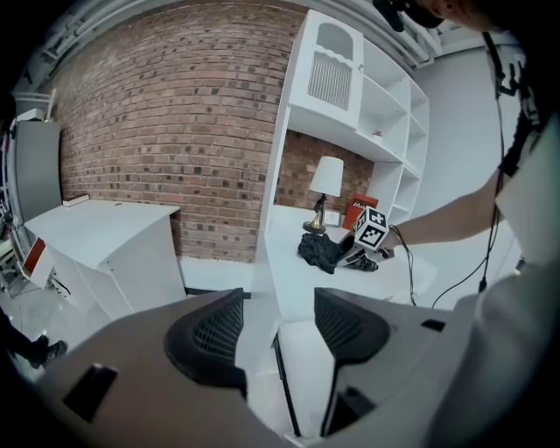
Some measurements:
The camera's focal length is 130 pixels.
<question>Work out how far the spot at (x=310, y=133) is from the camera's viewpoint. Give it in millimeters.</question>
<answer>~623 millimetres.</answer>
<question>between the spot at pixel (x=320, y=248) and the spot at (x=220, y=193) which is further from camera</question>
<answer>The spot at (x=220, y=193).</answer>
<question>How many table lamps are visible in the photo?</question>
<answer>One table lamp</answer>
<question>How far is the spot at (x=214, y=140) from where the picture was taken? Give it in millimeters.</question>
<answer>~624 millimetres.</answer>
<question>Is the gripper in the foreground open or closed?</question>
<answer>The gripper is open.</answer>
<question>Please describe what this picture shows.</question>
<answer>The picture shows a fisheye view, with gripper fingers in the foreground, of a room with a brick wall, white furniture and shelving, a lamp beside a dark bundled item on a white surface, and a person's arm reaching in from the right beside a cube bearing black-and-white markers.</answer>
